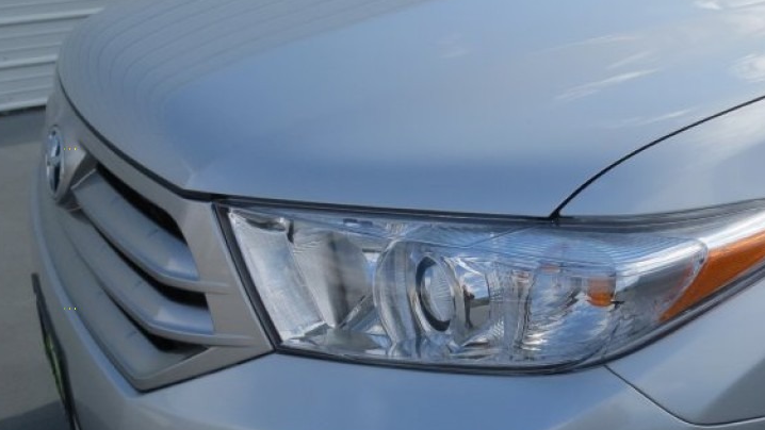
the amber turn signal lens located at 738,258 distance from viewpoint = 1.90 m.
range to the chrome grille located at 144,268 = 2.16 m.
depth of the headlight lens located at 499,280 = 1.93 m.
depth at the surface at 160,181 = 2.14 m.
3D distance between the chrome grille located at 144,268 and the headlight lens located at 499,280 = 0.48 m.
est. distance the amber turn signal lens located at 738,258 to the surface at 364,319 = 0.42 m.
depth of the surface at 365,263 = 1.98 m.
